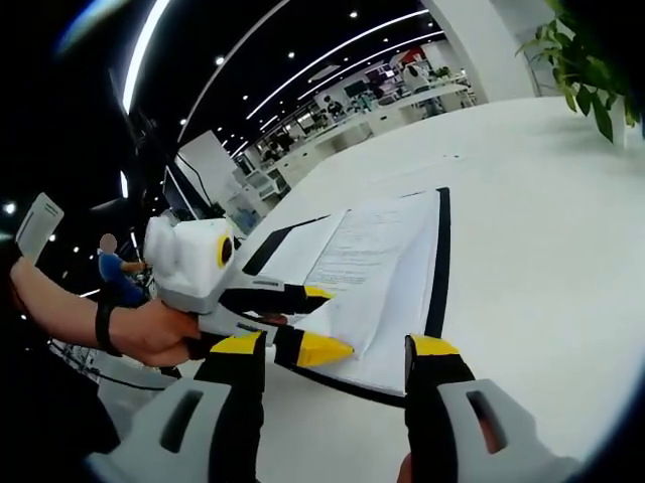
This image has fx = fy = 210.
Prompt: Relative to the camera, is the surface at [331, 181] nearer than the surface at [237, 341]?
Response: no

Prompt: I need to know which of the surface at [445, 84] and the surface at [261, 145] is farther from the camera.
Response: That's the surface at [261, 145].

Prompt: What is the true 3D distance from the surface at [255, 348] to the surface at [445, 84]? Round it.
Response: They're about 205in apart.

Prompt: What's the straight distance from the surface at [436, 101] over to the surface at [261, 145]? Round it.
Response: Around 171in, point to point.

